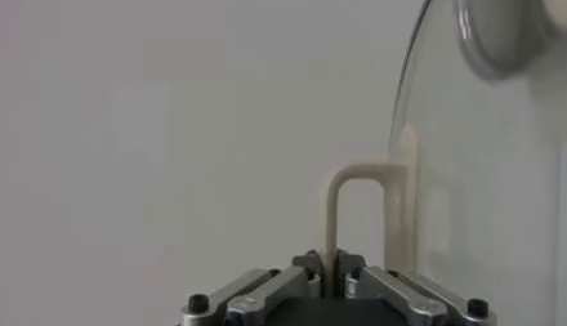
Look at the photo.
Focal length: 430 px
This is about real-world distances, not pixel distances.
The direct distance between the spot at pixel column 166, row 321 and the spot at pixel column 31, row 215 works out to 245 millimetres.
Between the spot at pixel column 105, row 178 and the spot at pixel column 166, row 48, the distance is 203 millimetres.
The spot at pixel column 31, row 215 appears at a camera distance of 625 millimetres.
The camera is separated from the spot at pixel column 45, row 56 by 616 millimetres.
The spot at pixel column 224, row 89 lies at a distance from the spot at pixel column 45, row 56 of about 260 millimetres.
